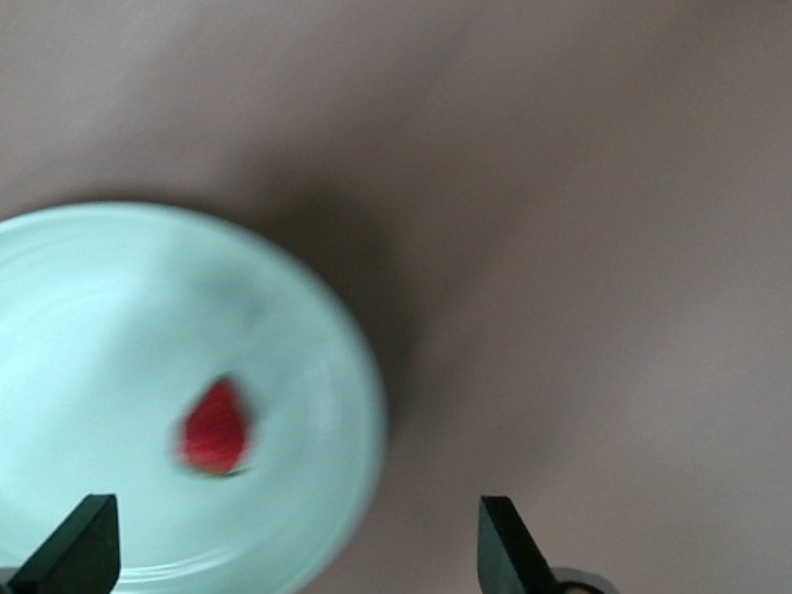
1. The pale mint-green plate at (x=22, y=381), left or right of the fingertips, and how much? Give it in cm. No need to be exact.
11 cm left
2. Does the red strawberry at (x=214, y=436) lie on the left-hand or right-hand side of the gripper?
Left
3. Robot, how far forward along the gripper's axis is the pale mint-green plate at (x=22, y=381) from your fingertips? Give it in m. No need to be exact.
Roughly 0.08 m
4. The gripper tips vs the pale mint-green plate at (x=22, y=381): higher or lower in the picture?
Lower
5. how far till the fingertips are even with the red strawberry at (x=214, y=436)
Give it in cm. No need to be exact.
Roughly 8 cm
